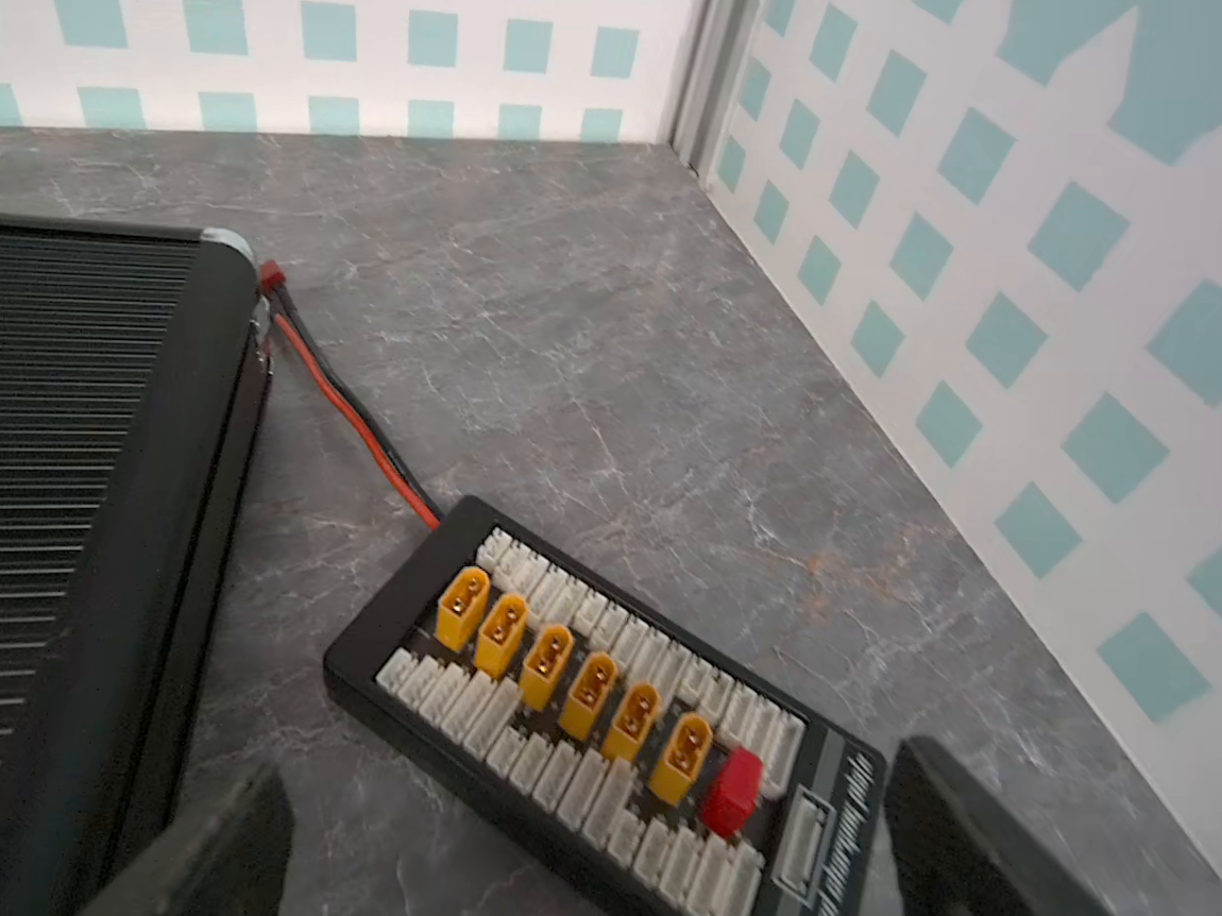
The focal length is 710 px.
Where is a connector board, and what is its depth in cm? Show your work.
Pixel: (611, 731)
Edges: (557, 871), (719, 654)
Size in the image = √((719 - 557)² + (871 - 654)²) = 271 px
Real size ≈ 6.9 cm
Distance = focal length × real size / size in the image = 710 × 6.9 / 271 = 18.1 cm
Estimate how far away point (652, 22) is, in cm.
46.4
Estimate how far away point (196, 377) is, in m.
0.183
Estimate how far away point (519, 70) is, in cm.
46.0
